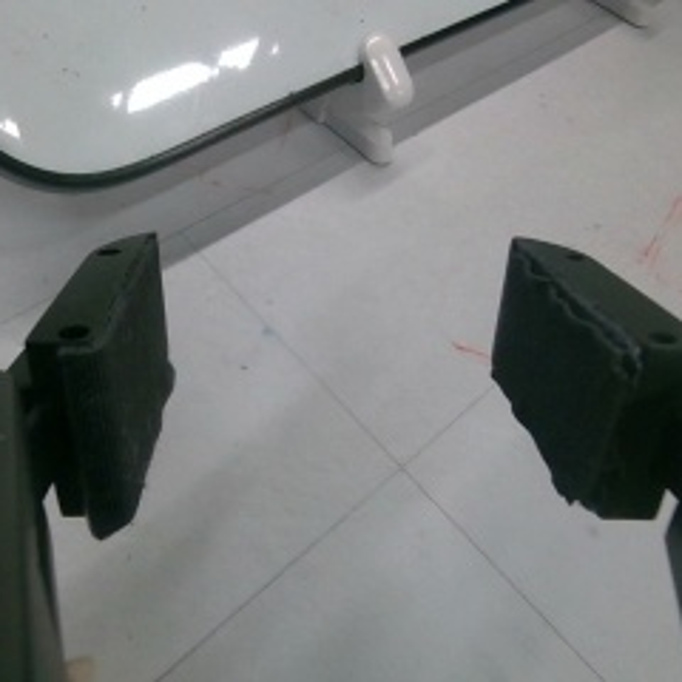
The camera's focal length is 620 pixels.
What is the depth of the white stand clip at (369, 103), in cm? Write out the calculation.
True size ≈ 3.2 cm
Edge pixels: (344, 138), (402, 60)
Size in the image = √((402 − 344)² + (138 − 60)²) = 97 px
Depth = focal length × true size / size in the image = 620 × 3.2 / 97 = 20.5 cm
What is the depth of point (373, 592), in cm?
13.4
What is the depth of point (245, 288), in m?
0.175
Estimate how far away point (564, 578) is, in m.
0.141
